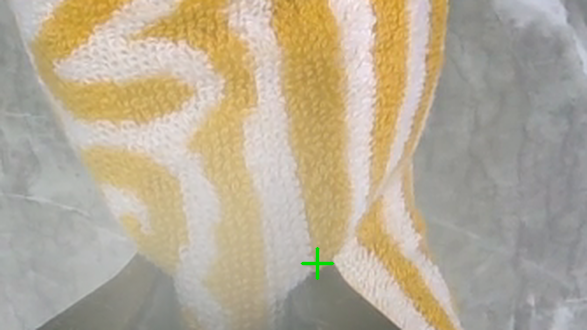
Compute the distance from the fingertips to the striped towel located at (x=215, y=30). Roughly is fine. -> approximately 6 centimeters
